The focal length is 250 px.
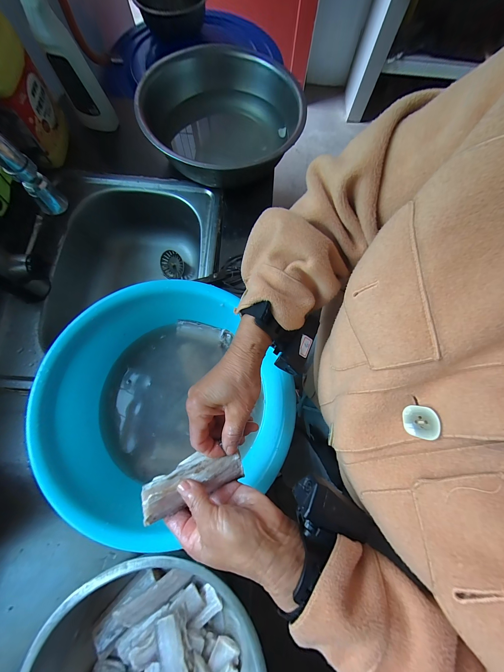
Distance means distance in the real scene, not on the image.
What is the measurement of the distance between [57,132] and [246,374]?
699 mm

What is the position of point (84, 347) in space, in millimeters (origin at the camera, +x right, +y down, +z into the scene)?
(-249, 18, 367)

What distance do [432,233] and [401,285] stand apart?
0.035m

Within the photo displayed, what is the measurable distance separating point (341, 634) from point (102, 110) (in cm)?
91.2

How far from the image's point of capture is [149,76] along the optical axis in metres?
0.514

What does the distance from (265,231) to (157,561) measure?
41.8 cm

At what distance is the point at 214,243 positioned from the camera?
1.723 ft

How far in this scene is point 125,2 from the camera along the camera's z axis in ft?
2.782

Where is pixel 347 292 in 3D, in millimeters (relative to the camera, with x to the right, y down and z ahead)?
(81, -37, 208)

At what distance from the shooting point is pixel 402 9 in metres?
1.094

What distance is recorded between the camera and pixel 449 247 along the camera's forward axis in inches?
5.91

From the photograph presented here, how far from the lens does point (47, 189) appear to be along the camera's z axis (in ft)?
0.861

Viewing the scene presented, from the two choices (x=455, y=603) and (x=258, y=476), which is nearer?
(x=455, y=603)

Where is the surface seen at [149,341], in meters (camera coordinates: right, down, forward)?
(-0.182, 0.010, 0.438)

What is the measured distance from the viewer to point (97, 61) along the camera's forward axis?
26.07 inches

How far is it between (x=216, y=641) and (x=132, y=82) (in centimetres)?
129.1

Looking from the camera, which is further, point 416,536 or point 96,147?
point 96,147

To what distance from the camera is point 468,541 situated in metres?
0.141

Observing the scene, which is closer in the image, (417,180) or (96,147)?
(417,180)

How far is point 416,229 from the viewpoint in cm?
16.4

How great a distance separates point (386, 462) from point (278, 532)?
11.1cm

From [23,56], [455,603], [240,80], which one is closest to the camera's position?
[455,603]

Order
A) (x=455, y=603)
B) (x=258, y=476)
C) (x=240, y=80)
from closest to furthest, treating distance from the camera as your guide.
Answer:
(x=455, y=603) < (x=258, y=476) < (x=240, y=80)
